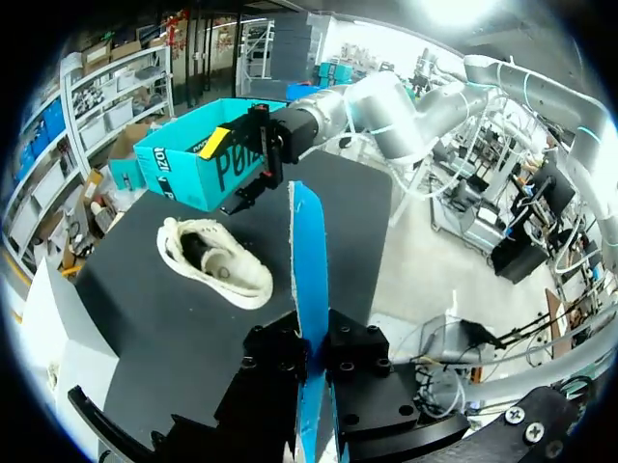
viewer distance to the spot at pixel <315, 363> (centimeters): 8.3
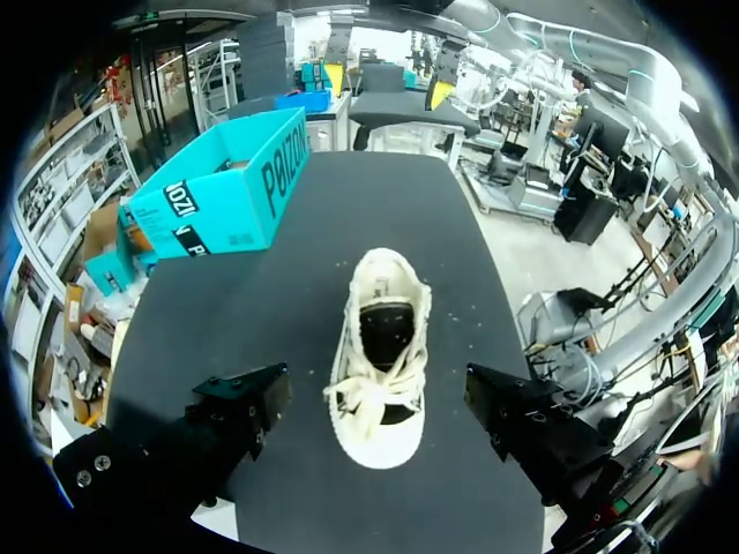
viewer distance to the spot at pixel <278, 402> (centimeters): 8.7
